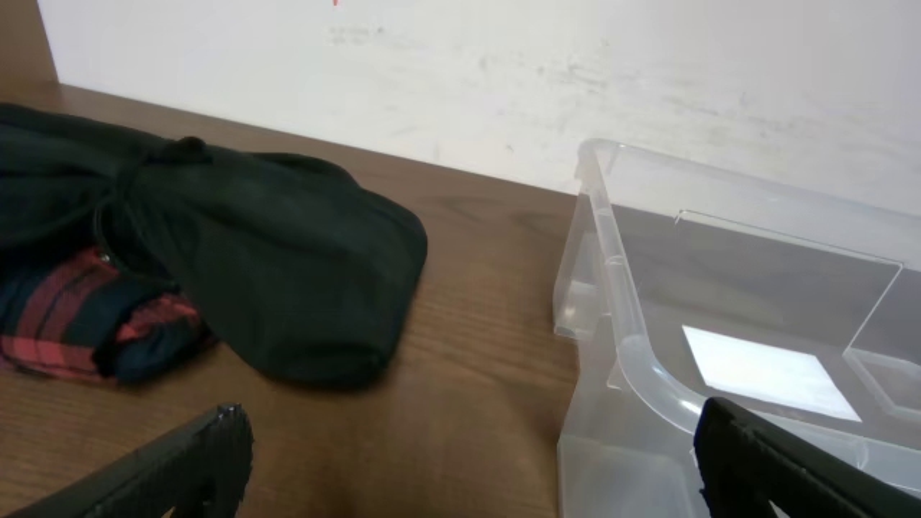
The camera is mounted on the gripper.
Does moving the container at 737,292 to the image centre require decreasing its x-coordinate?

yes

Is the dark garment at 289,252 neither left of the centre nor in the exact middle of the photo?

no

